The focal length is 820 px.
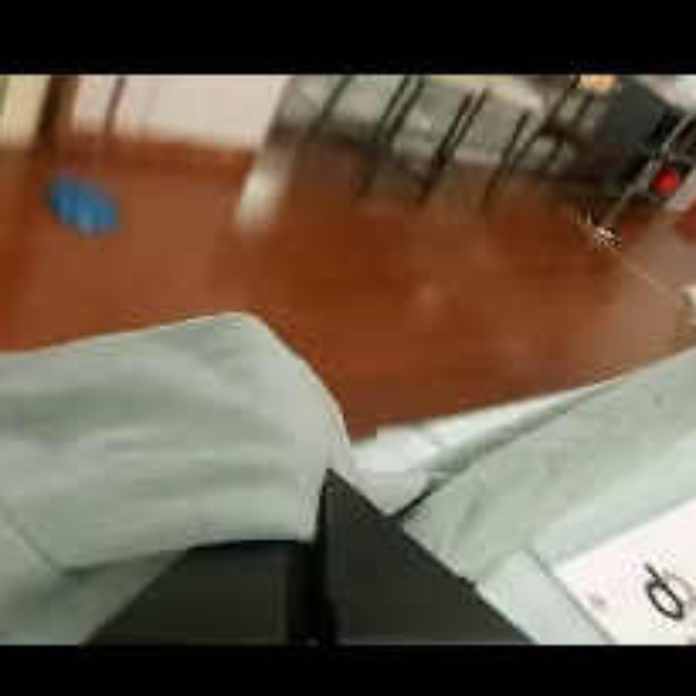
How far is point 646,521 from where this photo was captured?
1.318 metres

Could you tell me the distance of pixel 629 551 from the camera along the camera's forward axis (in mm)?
1229

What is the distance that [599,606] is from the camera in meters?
1.094

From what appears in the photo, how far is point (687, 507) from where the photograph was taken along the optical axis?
1403 millimetres

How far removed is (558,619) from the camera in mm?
1043

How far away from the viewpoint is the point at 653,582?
3.904 feet
